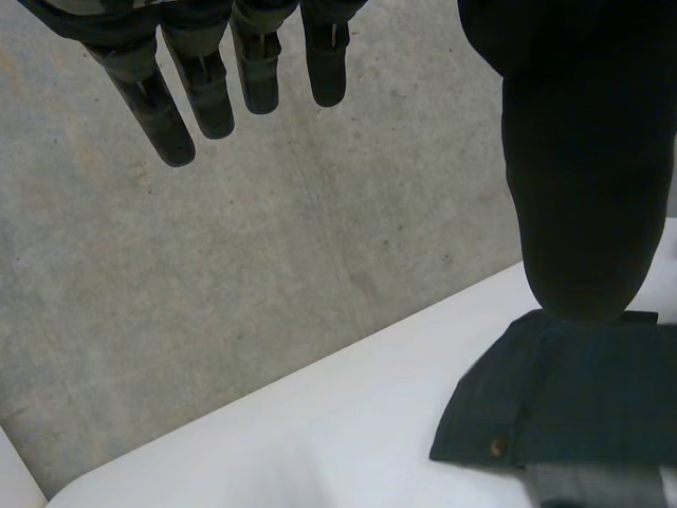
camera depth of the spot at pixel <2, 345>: 60.4 cm
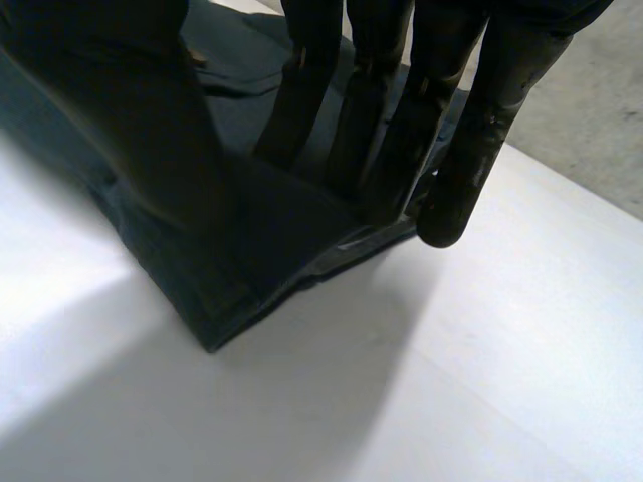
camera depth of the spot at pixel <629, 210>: 56.3 cm
